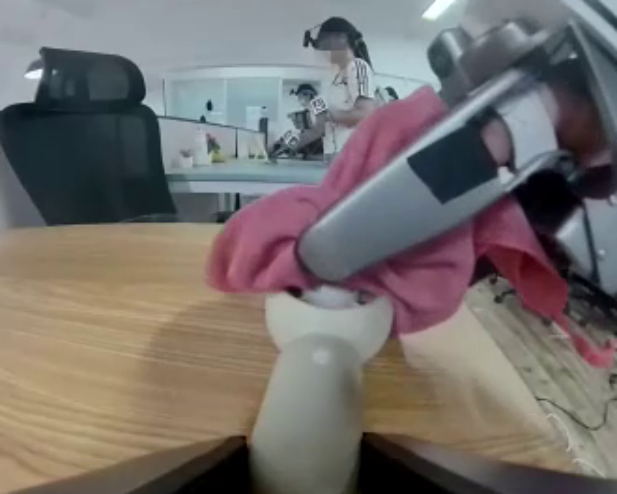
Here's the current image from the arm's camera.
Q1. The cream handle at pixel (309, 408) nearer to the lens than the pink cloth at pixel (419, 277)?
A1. yep

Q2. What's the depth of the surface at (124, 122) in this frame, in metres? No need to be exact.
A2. 0.75 m

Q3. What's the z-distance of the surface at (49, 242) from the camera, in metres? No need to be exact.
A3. 0.34 m

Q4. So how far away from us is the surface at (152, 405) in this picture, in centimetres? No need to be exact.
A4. 12 cm

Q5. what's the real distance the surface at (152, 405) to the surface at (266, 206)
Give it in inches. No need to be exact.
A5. 5 in

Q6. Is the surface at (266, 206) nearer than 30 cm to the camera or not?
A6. yep

